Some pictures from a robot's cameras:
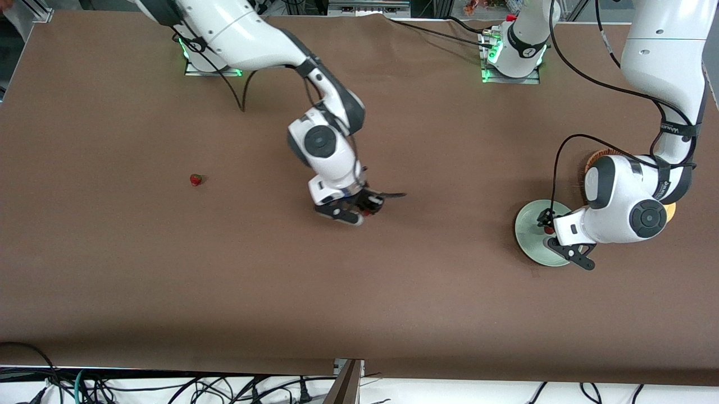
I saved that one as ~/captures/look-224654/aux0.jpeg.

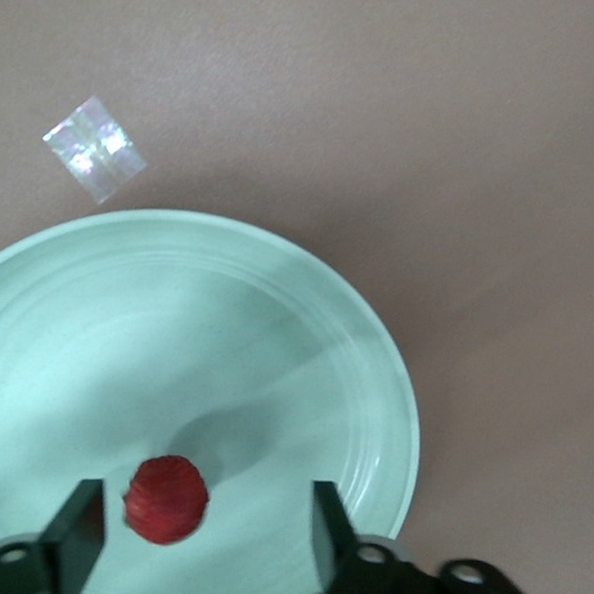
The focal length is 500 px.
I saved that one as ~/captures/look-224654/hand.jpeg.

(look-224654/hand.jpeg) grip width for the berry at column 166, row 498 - 3.1 cm
